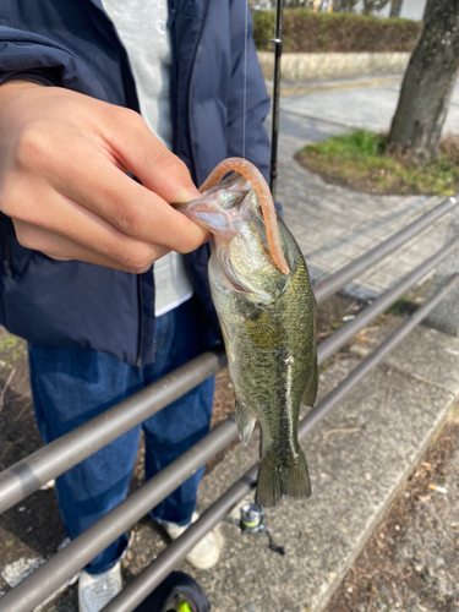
Q1. The blue jeans seen at (99, 392) — how wide is it in reality?
A1. 0.5 metres.

Q2. Where along the depth axis is the white sneaker seen at (202, 548), counting from the camera?
A2. 2.0 metres.

Q3. What depth would a depth sensor at the camera report for the blue jeans seen at (99, 392)?
A3. 1.7 metres.

